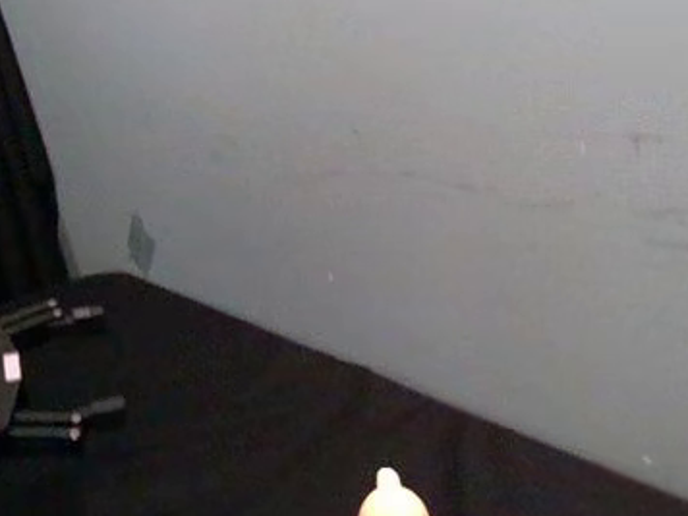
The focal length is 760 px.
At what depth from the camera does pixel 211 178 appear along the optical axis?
73.6cm

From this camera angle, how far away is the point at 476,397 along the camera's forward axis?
1.851ft

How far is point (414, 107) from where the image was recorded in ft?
1.714

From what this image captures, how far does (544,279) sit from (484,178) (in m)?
0.076

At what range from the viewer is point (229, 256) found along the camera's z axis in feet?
2.486

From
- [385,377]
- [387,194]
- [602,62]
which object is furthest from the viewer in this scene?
[385,377]

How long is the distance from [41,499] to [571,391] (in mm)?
373

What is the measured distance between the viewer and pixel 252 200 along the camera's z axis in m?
0.698

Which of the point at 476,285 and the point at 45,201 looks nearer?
the point at 476,285

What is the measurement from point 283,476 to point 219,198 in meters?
0.313

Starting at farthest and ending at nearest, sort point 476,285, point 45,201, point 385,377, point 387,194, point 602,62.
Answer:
point 45,201
point 385,377
point 387,194
point 476,285
point 602,62

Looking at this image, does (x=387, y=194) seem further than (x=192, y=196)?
No

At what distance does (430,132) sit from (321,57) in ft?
0.364

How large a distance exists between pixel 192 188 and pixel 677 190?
0.491 m

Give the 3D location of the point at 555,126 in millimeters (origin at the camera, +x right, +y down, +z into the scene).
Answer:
(124, -76, 447)

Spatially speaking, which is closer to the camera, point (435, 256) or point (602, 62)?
point (602, 62)

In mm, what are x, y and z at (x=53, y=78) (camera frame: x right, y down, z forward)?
(-343, -211, 915)

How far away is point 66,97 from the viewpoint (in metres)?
0.907

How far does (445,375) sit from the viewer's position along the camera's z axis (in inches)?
22.94

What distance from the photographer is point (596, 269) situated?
0.457 m

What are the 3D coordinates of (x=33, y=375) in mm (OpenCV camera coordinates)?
(-291, 111, 712)

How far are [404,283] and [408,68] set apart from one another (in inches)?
6.34

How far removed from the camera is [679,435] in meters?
0.448
